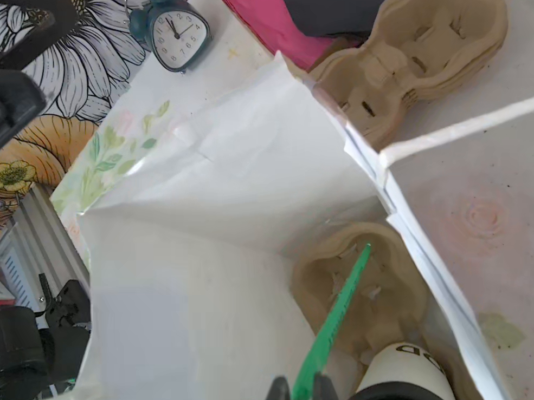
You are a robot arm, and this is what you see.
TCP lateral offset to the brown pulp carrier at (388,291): 9 cm to the right
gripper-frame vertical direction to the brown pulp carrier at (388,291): down
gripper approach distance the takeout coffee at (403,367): 10 cm
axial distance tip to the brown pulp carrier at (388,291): 20 cm
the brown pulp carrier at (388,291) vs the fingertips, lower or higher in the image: higher
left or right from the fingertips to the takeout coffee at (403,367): right
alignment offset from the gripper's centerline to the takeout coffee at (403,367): 7 cm to the right / 12 cm down
